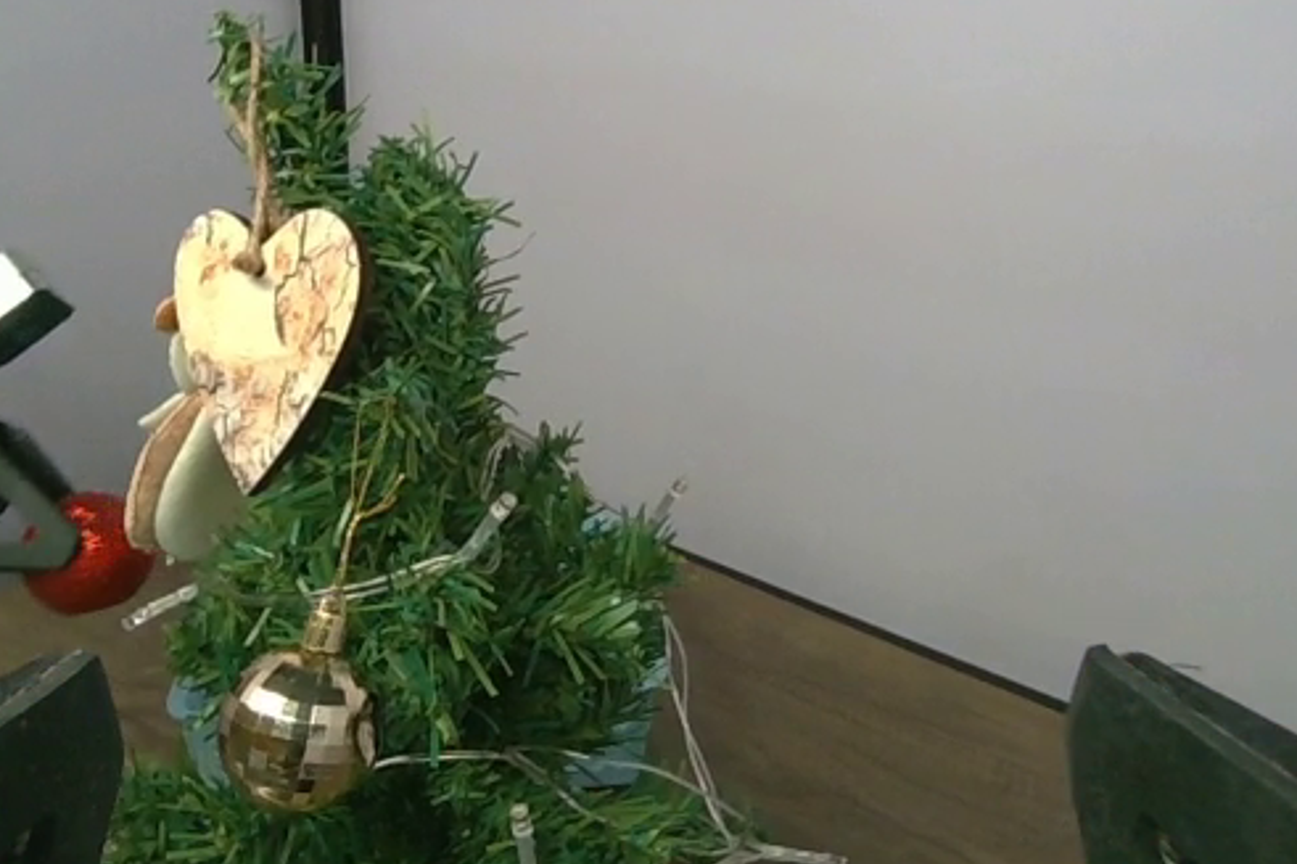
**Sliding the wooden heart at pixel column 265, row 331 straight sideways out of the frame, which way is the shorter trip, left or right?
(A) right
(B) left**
B

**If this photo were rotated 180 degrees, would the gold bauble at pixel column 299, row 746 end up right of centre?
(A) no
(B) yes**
B

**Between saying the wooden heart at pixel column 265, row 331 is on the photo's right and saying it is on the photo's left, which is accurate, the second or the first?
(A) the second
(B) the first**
A

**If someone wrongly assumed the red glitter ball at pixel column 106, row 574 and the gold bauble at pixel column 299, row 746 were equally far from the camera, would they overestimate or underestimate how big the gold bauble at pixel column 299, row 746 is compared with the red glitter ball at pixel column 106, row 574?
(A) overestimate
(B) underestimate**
A

